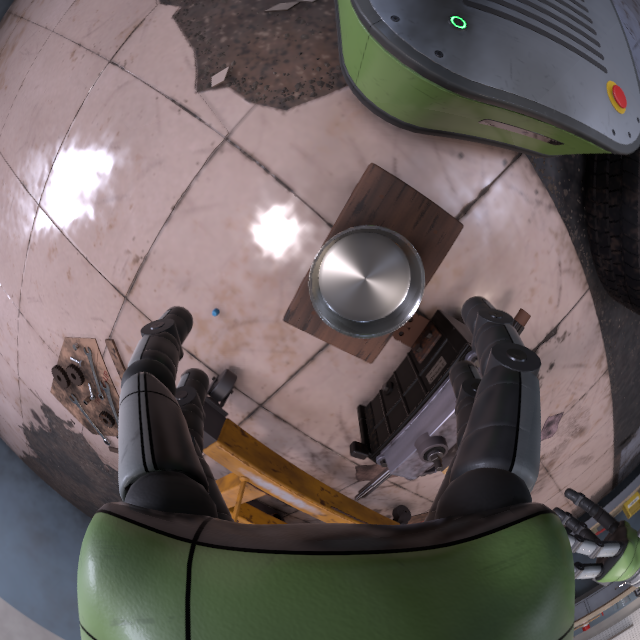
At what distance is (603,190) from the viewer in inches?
12.48

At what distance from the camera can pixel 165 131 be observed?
38.5 cm

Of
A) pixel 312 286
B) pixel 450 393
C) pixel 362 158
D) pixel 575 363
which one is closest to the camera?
pixel 312 286

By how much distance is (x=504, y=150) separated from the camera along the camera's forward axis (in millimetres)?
384

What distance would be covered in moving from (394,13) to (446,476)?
33.6 centimetres

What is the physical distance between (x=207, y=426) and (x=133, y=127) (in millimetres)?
604

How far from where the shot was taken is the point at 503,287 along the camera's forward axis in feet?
1.628

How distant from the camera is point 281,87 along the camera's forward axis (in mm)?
362

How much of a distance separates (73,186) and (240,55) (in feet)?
1.510

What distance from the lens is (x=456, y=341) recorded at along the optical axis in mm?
410

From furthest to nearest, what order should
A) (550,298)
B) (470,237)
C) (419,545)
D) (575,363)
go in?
(575,363)
(550,298)
(470,237)
(419,545)

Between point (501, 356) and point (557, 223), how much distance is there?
2.051ft

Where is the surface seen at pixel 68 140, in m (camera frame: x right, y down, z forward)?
(-0.581, -0.415, 0.363)

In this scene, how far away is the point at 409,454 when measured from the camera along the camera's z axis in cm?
40.2

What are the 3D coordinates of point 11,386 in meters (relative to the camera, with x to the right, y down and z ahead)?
(-1.441, 0.311, 0.706)

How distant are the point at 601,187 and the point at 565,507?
202.5 centimetres

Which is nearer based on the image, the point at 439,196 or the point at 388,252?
the point at 388,252

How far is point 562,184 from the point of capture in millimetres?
395

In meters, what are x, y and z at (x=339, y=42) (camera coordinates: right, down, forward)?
(0.028, -0.401, 0.263)

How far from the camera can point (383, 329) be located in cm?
37.8

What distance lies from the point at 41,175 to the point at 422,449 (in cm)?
102.9

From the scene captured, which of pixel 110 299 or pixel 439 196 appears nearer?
pixel 439 196

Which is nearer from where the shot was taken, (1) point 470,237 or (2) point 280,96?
(2) point 280,96
